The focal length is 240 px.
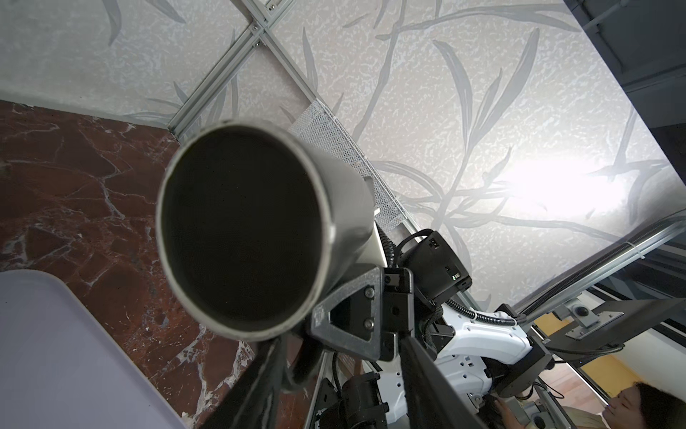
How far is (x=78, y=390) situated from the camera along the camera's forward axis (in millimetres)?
254

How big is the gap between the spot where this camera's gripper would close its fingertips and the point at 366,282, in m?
0.092

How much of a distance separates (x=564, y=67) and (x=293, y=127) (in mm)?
683

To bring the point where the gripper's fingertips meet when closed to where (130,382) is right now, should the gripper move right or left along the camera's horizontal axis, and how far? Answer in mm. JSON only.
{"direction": "left", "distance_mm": 256}

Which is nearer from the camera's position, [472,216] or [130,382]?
[130,382]

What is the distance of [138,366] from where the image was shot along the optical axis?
1.014 feet

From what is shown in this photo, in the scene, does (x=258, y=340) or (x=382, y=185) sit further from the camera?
(x=382, y=185)

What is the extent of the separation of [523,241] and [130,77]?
1037 mm

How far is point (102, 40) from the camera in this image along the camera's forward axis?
44.2cm

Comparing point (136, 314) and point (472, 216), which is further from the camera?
point (472, 216)

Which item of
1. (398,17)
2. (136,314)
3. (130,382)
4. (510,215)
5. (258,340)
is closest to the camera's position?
(258,340)

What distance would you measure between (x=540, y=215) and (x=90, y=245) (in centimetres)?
94.5

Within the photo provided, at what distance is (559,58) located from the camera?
0.577 meters

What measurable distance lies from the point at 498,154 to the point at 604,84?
0.861 feet

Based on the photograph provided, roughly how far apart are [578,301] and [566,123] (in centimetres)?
43.8

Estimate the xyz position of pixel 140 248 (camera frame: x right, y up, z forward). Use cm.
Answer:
(-33.9, -5.6, 40.4)

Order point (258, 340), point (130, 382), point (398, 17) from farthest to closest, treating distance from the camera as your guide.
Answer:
point (398, 17), point (130, 382), point (258, 340)

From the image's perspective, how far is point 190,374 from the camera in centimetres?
35.2

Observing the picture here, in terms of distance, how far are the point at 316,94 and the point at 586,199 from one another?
2.470 feet

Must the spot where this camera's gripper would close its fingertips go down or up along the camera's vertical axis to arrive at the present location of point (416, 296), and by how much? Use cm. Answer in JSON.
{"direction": "down", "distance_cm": 3.6}

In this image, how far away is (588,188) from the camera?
0.617 metres

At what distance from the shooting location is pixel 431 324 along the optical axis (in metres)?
0.302

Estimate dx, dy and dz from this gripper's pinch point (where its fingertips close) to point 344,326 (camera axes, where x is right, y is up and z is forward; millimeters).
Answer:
(3, -30, 91)

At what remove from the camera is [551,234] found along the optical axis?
25.53 inches

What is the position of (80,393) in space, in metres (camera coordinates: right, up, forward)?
(-0.277, -0.179, 0.255)

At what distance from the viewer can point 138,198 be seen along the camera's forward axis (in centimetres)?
46.1

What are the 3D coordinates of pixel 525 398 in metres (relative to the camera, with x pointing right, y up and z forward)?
(0.535, -0.503, 0.701)
